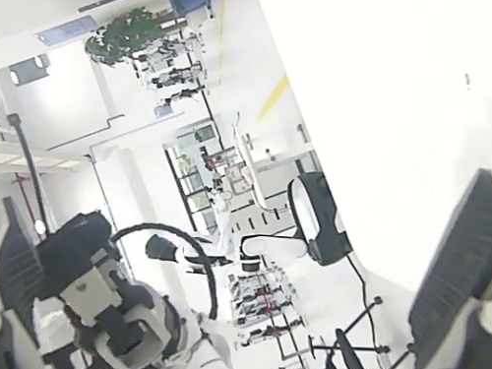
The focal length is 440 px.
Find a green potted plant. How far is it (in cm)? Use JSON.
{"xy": [122, 35], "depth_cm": 613.7}
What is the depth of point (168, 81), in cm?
702.7
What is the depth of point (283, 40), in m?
0.714
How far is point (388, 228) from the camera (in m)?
0.543
